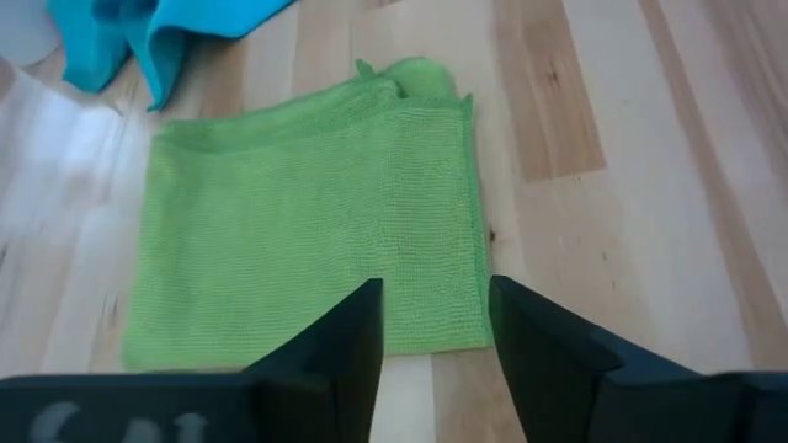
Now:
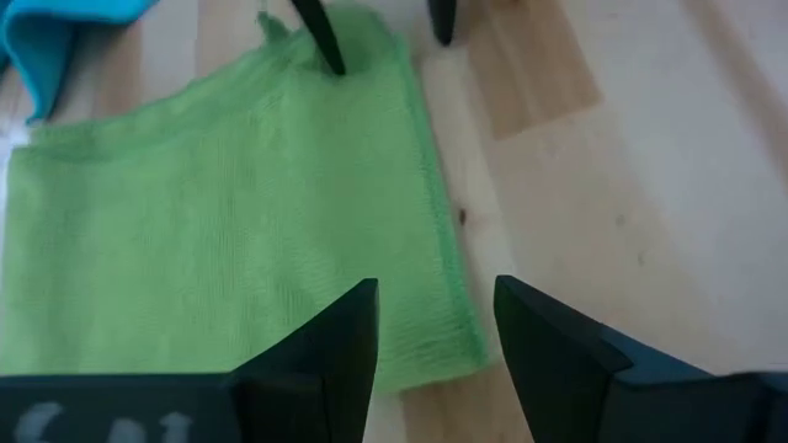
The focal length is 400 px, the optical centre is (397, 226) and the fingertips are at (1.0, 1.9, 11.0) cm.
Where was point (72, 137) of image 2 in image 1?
[191, 130]
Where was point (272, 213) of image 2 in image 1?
[352, 213]
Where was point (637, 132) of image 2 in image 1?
[626, 194]
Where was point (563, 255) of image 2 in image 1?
[561, 274]
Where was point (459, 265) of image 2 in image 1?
[486, 270]
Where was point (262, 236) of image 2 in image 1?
[342, 230]
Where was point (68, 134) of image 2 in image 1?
[188, 128]
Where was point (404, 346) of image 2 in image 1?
[438, 322]
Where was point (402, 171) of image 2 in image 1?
[452, 196]
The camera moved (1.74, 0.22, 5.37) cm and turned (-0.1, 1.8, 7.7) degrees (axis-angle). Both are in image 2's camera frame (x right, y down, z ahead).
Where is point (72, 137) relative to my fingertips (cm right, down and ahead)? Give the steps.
Same point in image 1: (191, 130)
Lens distortion: small
Without the rotation = (191, 130) rotated by (0.1, -1.8, -7.7) degrees = (163, 157)
Shift in x = 163 - 72 = 91 px
Pixels from centre = 163 - 397 = -234 px
Depth = (focal length * move right - pixels from centre * move ahead) / shift = (400 * 1.74 - (-234) * 5.37) / 91 = (696 - (-1256.58)) / 91 = 1952.58 / 91 = 21.5 cm
Right of the camera ~ -17.8 cm
Down from the camera ~ -4.9 cm
From the fingertips = (right, down, depth) - fingertips = (-17.8, -4.9, 21.5) - (1.0, 1.9, 11.0) = (-18.8, -6.8, 10.5) cm
Between the fingers? no
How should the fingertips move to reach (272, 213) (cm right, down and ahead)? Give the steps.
Same point in image 1: (352, 213)
Lens distortion: small
Without the rotation = (352, 213) rotated by (0.1, -1.8, -7.7) degrees = (338, 219)
Shift in x = 338 - 272 = 66 px
Pixels from centre = 338 - 397 = -59 px
Depth = (focal length * move right - pixels from centre * move ahead) / shift = (400 * 1.74 - (-59) * 5.37) / 66 = (696 - (-316.83)) / 66 = 1012.83 / 66 = 15.3 cm
Right of the camera = (x - centre x) * depth / focal length = (272 - 397) * 15.3 / 400 = -4.8 cm
Down from the camera = (y - centre y) * depth / focal length = (213 - 226) * 15.3 / 400 = -0.5 cm
From the fingertips = (right, down, depth) - fingertips = (-4.8, -0.5, 15.3) - (1.0, 1.9, 11.0) = (-5.8, -2.4, 4.3) cm
Between the fingers? no
